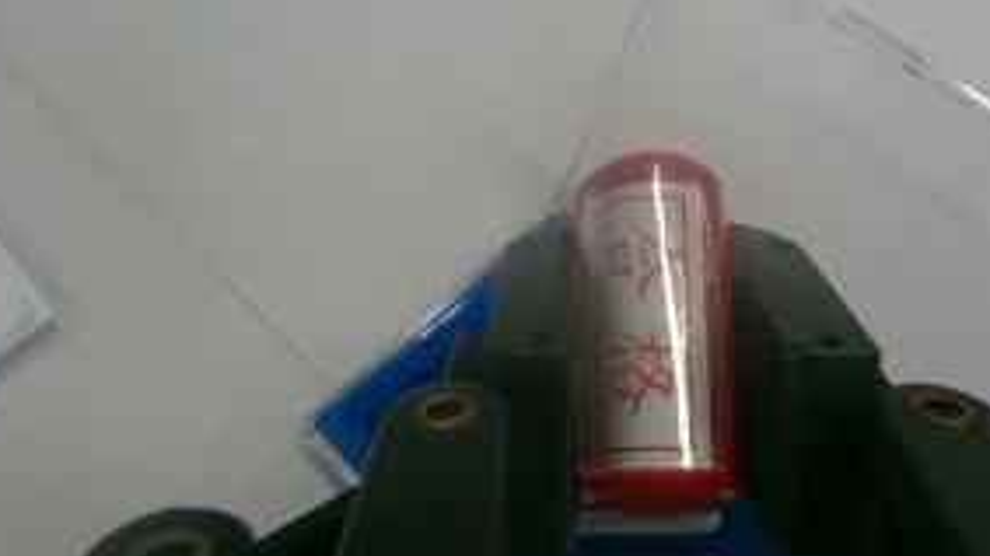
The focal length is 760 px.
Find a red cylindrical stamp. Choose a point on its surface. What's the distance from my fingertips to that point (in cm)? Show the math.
Where the fingertips would meet: at (638, 305), depth ≈ 11.2 cm
Red cylindrical stamp: at (655, 361), depth ≈ 9.1 cm
Ahead = object depth - fingertip depth = 9.1 - 11.2 = -2.1 cm
Right of the fingertips ≈ 0.0 cm
Down from the fingertips ≈ 0.5 cm
Straight-line distance = √(ahead² + right² + down²) = √((-2.1)² + 0.0² + 0.5²) = 2.2 cm
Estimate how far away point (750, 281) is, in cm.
9.1
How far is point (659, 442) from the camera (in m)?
0.088
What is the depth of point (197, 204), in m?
0.218
